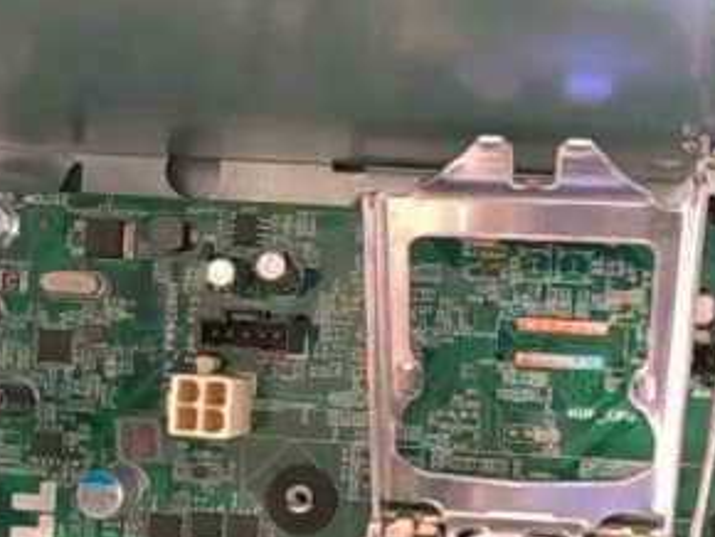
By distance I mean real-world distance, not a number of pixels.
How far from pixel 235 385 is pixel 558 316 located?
53 mm

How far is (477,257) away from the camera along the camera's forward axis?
163 mm

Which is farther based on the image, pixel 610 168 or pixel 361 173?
pixel 361 173

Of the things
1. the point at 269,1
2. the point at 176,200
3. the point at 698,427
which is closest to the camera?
the point at 269,1

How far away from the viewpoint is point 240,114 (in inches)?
5.77

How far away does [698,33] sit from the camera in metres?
0.093

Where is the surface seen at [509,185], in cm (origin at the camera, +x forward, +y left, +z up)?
(13.6, -2.1, 1.1)

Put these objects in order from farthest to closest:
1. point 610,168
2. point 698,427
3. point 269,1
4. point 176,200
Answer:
1. point 176,200
2. point 698,427
3. point 610,168
4. point 269,1

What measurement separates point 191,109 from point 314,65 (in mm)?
33

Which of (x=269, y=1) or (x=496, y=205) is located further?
(x=496, y=205)

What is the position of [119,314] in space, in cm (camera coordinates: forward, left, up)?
(17.2, 4.0, -0.8)

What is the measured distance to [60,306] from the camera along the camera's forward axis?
0.174m

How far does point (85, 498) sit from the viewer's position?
0.161 metres

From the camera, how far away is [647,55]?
10.2 centimetres

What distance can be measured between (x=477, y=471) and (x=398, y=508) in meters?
0.015

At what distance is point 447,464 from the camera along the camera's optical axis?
0.526 feet

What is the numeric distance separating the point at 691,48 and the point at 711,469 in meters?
0.073

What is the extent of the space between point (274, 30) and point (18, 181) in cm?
9.5

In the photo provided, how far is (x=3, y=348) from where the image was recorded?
17.5 centimetres

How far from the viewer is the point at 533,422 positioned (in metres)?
0.158

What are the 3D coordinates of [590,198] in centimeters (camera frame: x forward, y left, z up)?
(13.4, -3.2, 1.0)

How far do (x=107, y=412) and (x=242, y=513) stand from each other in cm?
2.9

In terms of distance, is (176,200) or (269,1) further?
(176,200)
